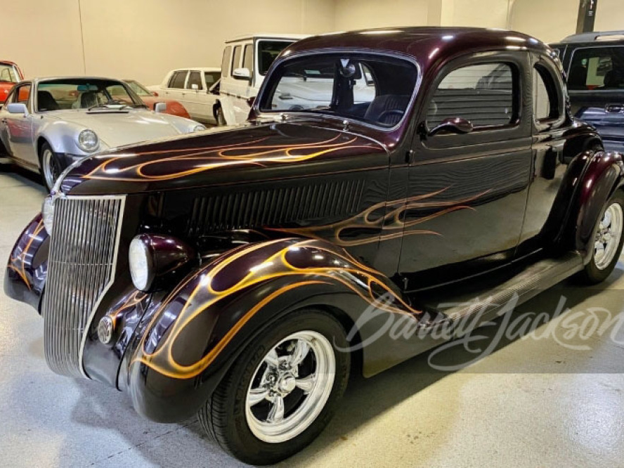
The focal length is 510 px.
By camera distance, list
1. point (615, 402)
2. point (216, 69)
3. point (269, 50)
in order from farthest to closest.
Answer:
point (216, 69), point (269, 50), point (615, 402)

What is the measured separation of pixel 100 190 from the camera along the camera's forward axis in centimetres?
199

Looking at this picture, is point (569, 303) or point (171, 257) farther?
point (569, 303)

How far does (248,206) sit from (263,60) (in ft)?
22.6

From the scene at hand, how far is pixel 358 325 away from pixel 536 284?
141cm

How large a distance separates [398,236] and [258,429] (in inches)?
44.6

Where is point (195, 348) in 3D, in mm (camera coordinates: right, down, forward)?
(-381, 372, 1670)

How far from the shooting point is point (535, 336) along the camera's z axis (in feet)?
10.1

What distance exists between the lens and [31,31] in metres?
12.0

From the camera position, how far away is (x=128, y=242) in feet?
6.47

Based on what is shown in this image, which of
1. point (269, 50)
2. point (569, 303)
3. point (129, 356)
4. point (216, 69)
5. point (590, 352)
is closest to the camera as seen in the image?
point (129, 356)

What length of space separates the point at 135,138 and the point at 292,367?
4254mm

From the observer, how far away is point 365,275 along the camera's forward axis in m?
2.12

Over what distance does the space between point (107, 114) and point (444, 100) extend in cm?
459

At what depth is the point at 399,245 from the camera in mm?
2548

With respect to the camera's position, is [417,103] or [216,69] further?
[216,69]

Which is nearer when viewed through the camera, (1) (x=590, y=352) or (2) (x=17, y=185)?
(1) (x=590, y=352)

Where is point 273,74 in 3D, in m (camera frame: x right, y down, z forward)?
(-0.24, -1.02, 3.27)

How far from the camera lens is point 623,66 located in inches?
226

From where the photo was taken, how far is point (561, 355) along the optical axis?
2844 millimetres

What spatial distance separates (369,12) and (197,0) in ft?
18.0

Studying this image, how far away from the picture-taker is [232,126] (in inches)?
113

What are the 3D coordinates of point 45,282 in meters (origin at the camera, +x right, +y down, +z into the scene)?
(-1.24, 0.23, 2.40)
